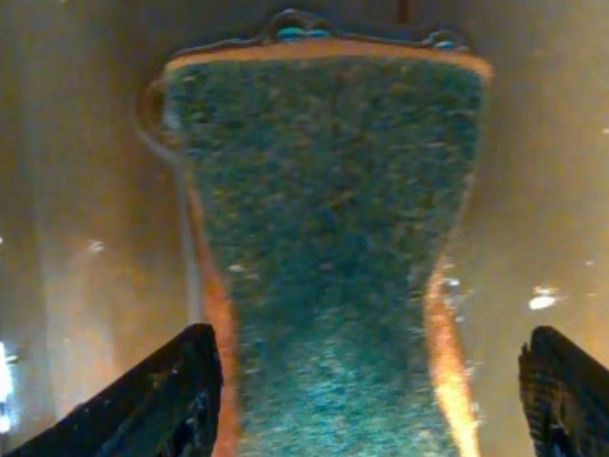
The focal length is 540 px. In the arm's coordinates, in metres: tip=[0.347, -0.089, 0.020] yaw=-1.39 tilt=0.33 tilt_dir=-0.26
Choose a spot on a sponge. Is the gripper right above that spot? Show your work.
Sponge: at (324, 125)
Spot straight below the gripper: (365, 352)
Gap right in the picture ~ -0.007 m
Gap up in the picture ~ 0.040 m
Picture right, in the arm's axes = (cos(yaw), sin(yaw)) = (cos(-1.39), sin(-1.39)) = (0.180, -0.984)
Picture up, in the arm's axes = (-sin(yaw), cos(yaw)) = (0.984, 0.180)
Move = gap right * picture right + gap up * picture up = -0.007 * (0.180, -0.984) + 0.040 * (0.984, 0.180) = (0.038, 0.014) m
Target = tip + move = (0.347, -0.089) + (0.038, 0.014) = (0.385, -0.075) m
Length of the move = sqrt(0.038**2 + 0.014**2) = 0.040 m
Lined up (within 0.02 m)? 0.040 >= 0.02, so no
